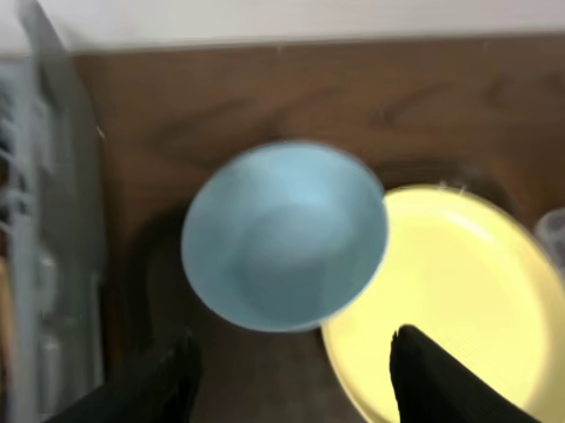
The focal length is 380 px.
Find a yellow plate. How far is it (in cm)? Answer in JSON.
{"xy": [476, 307], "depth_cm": 27.7}
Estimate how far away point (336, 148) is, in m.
0.319
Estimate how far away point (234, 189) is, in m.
0.256
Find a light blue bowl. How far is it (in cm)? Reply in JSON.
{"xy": [285, 235], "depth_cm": 26.6}
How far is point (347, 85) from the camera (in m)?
0.351
